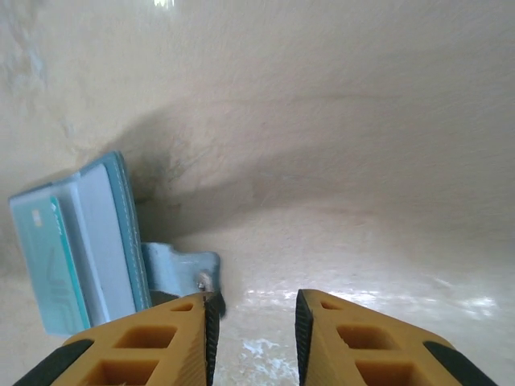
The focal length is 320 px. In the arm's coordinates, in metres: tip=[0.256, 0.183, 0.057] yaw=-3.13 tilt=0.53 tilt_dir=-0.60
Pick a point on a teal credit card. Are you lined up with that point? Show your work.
Teal credit card: pixel (38, 217)
Spot straight below the gripper: (306, 253)
Gap right in the picture ~ -0.168 m
Gap up in the picture ~ 0.000 m
Picture right, in the arm's axes = (cos(yaw), sin(yaw)) = (cos(-3.13), sin(-3.13)) = (-1.000, -0.012)
Picture up, in the arm's axes = (-sin(yaw), cos(yaw)) = (0.012, -1.000)
Move = gap right * picture right + gap up * picture up = -0.168 * (-1.000, -0.012) + 0.000 * (0.012, -1.000) = (0.168, 0.002) m
Target = tip + move = (0.256, 0.183) + (0.168, 0.002) = (0.424, 0.185) m
Length of the move = sqrt(0.168**2 + 0.002**2) = 0.168 m
Lined up (within 0.02 m)? 0.168 >= 0.02, so no
